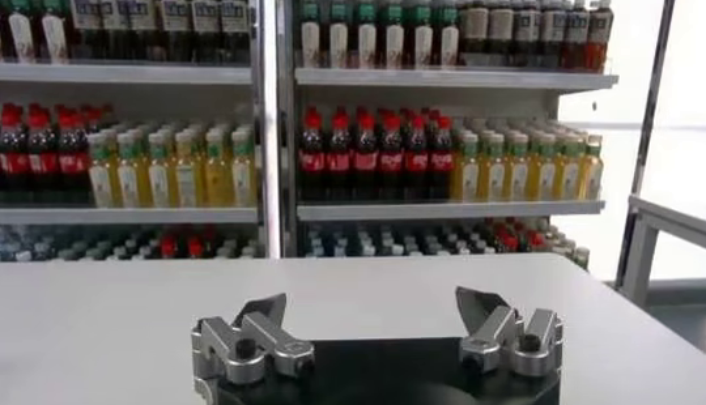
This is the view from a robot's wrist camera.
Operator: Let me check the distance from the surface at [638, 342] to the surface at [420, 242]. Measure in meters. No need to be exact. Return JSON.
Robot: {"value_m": 0.9}
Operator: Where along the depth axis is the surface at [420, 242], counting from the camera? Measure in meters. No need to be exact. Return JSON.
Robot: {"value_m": 1.4}
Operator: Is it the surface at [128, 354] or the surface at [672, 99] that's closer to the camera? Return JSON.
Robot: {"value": "surface at [128, 354]"}
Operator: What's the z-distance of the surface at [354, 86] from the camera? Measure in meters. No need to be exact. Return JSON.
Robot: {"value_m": 1.4}
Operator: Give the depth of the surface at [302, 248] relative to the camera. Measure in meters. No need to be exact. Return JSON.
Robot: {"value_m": 1.3}
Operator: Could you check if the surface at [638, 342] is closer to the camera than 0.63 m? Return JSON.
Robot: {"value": true}
